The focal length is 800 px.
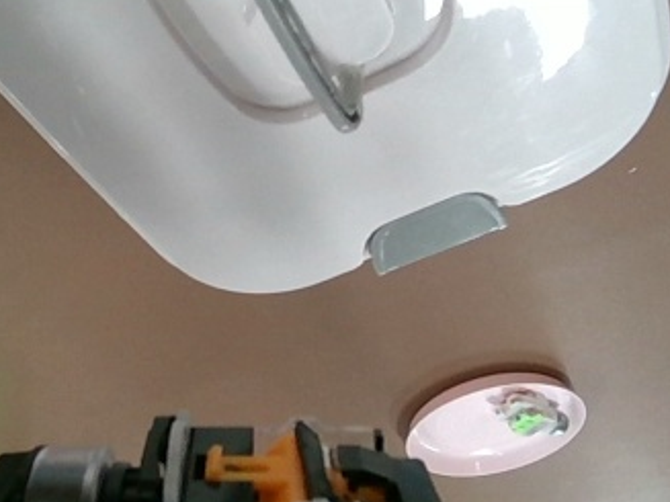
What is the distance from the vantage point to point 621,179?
59.4cm

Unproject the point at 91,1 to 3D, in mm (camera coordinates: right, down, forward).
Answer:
(-83, -86, 262)

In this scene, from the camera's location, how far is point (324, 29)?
11.22 inches

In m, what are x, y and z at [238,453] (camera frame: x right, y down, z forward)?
(-0.017, 0.036, 0.142)

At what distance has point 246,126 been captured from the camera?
0.312 m

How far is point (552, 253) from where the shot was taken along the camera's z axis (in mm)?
646

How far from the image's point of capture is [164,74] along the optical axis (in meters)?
0.289

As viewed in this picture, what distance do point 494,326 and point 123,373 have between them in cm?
32.8

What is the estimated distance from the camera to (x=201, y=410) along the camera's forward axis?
755 mm

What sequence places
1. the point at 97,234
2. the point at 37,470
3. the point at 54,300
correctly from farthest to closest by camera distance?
the point at 54,300, the point at 97,234, the point at 37,470

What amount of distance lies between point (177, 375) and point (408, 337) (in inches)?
8.19

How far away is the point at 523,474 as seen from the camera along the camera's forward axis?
3.158 ft

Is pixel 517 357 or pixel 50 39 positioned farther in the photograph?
pixel 517 357

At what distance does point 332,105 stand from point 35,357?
19.05 inches

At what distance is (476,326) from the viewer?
2.331 feet

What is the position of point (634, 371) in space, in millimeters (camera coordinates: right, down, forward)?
(291, 118, 811)

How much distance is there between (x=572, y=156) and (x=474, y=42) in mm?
81

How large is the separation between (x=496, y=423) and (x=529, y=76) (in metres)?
0.553

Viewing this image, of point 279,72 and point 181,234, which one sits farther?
point 181,234

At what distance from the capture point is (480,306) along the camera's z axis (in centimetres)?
68.9

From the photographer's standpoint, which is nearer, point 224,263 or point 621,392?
point 224,263

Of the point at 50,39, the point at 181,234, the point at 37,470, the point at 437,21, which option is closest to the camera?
the point at 37,470

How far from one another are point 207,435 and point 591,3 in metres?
0.227
